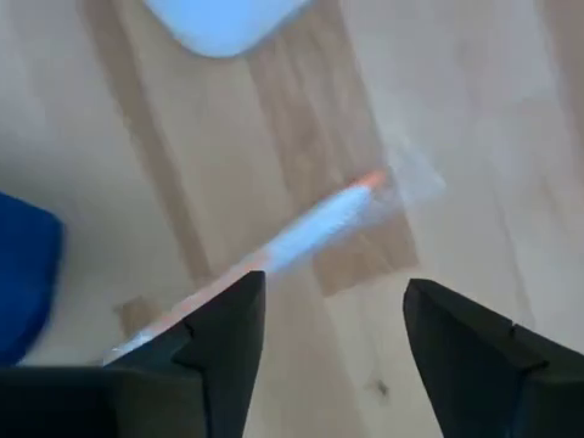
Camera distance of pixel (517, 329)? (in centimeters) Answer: About 7.2 cm
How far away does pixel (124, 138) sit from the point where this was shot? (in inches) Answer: About 6.5 in
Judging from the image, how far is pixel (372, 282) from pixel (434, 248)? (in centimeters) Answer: About 3.2 cm
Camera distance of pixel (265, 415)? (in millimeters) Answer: About 174 mm
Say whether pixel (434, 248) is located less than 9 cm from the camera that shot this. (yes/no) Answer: No
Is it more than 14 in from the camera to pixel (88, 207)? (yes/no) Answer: No
